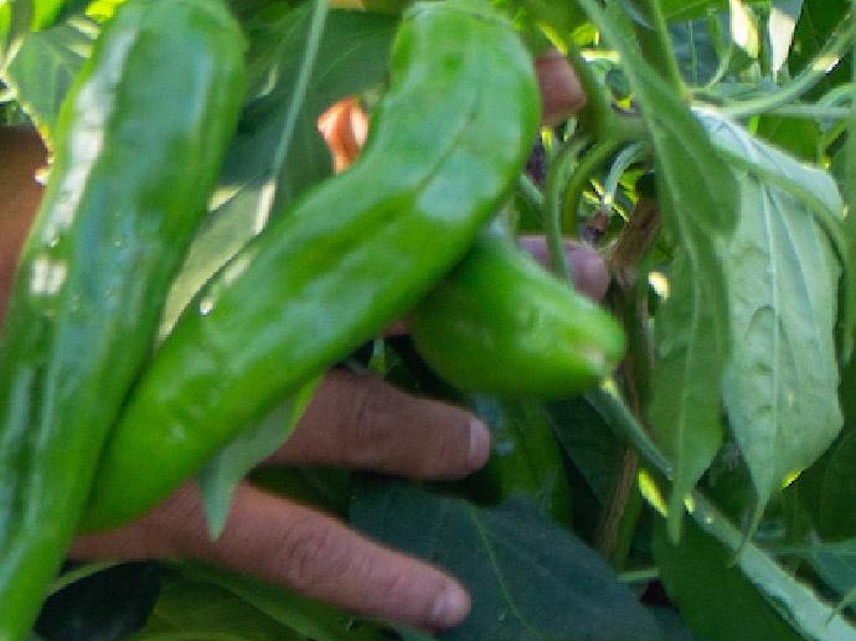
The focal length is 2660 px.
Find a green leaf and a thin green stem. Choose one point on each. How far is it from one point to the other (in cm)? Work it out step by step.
Green leaf: pixel (691, 282), depth ≈ 49.1 cm
Thin green stem: pixel (309, 52), depth ≈ 48.3 cm
Difference across the image ≈ 8.2 cm
Depth difference = 49.1 - 48.3 = 0.8 cm
Distance = √(difference across the image² + depth difference²) = √(8.2² + 0.8²) = 8.2 cm
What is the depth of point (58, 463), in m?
0.477
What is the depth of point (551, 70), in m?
0.556
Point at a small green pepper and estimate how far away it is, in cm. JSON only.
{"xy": [82, 309], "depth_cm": 47.7}
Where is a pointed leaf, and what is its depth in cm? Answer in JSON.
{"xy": [519, 583], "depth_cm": 56.8}
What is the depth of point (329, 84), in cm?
51.7
